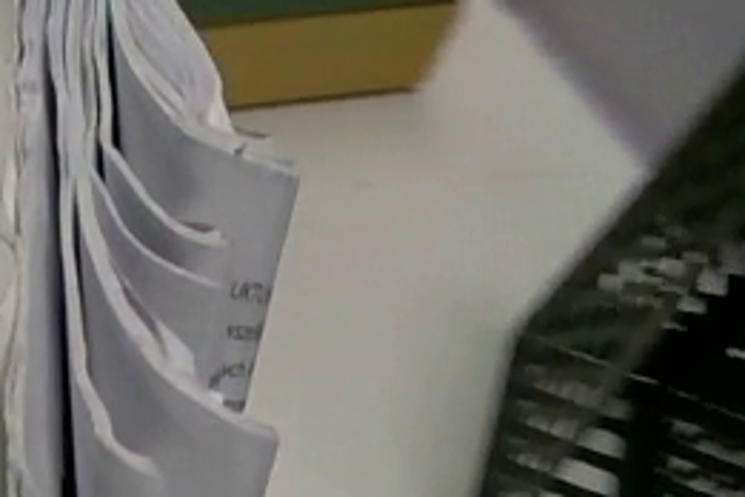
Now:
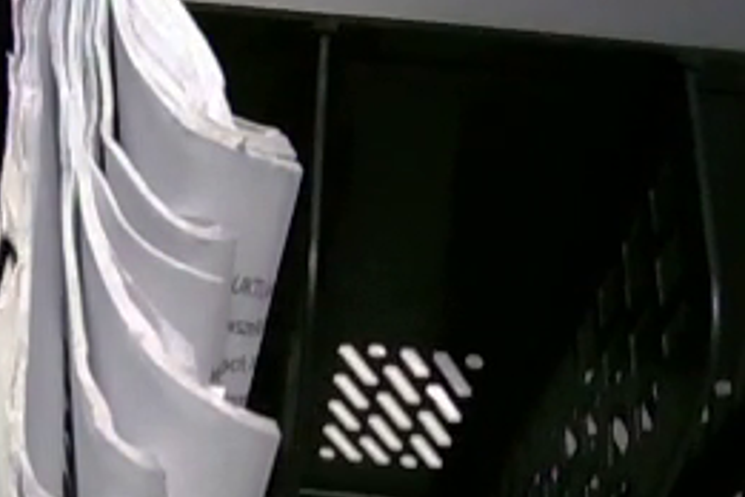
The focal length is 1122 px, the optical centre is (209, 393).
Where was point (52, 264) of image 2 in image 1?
moved
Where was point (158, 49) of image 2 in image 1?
moved
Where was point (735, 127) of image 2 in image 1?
out of view
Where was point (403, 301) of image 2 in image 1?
out of view
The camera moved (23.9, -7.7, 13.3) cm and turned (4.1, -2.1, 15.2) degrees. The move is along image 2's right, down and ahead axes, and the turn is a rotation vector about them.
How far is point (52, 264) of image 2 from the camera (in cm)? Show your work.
Match in image 1: it moved, so can't triangulate
Depth ≈ 8.5 cm
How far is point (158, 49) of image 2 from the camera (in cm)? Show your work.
Match in image 1: it moved, so can't triangulate
Depth ≈ 9.0 cm
